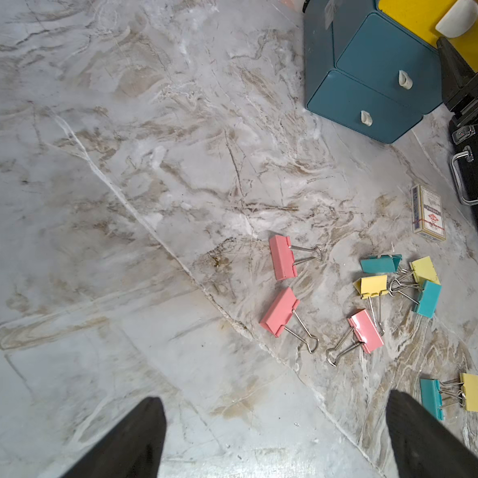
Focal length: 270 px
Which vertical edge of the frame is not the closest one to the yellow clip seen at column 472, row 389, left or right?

left

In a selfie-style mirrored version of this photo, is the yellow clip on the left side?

yes

